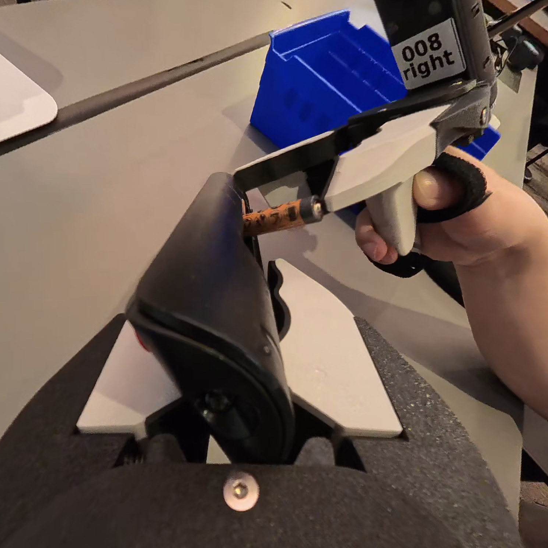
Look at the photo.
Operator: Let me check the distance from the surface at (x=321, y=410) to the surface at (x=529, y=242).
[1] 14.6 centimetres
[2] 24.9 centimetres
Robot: 2
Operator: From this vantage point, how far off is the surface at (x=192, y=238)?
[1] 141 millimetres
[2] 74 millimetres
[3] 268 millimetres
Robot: 2
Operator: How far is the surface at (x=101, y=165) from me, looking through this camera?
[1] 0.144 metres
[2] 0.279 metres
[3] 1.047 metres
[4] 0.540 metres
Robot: 2
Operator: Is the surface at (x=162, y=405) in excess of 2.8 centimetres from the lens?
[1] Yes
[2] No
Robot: 1
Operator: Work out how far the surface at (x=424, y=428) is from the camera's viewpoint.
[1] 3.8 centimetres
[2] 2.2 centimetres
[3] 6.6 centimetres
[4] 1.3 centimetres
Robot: 3
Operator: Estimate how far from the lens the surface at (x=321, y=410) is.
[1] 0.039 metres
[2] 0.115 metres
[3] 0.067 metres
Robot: 3
